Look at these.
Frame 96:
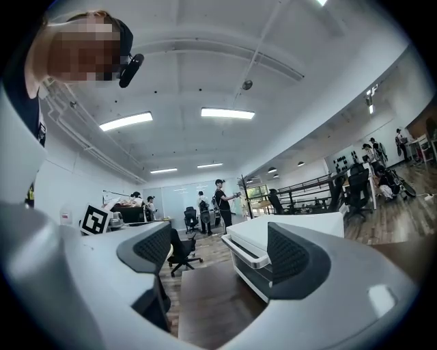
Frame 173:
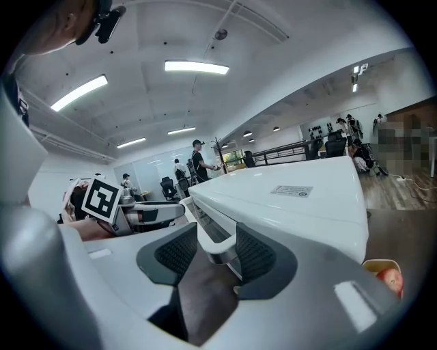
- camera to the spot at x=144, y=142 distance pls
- roughly 4.34 meters
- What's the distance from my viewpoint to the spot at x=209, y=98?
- roughly 3.57 meters
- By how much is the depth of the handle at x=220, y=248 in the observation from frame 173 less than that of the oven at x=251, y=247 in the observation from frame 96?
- 0.18 meters
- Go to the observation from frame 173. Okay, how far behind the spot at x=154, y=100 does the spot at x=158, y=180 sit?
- roughly 1.92 meters
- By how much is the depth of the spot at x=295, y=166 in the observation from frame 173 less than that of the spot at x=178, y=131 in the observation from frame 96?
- 3.09 meters
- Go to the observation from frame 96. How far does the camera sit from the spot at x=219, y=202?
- roughly 2.78 meters
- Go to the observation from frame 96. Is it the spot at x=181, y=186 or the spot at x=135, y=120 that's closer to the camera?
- the spot at x=135, y=120
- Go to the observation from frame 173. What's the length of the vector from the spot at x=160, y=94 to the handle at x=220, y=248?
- roughly 3.91 meters
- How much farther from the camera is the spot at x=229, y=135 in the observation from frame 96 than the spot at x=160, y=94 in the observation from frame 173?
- 1.61 meters
